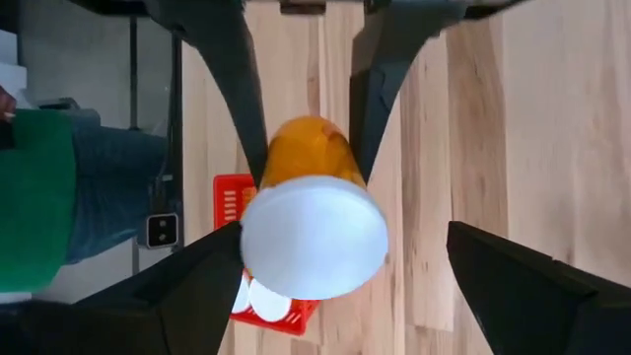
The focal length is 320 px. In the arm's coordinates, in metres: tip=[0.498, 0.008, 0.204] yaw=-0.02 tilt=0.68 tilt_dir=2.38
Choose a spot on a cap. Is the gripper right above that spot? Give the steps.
Cap: at (315, 235)
Spot straight below the gripper: (350, 233)
Error right in the picture ≈ -0.002 m
Error up in the picture ≈ 0.001 m
Picture right, in the arm's axes = (cos(yaw), sin(yaw)) = (cos(-0.02), sin(-0.02)) = (1.000, -0.020)
Picture up, in the arm's axes = (-sin(yaw), cos(yaw)) = (0.020, 1.000)
Move = error right × picture right + error up × picture up = -0.002 × (1.000, -0.020) + 0.001 × (0.020, 1.000) = (-0.002, 0.001) m
New position = tip + move = (0.498, 0.008) + (-0.002, 0.001) = (0.496, 0.009) m
Distance to move = √((-0.002)² + 0.001²) = 0.002 m
Lined up (within 0.02 m)? 0.002 < 0.02, so yes
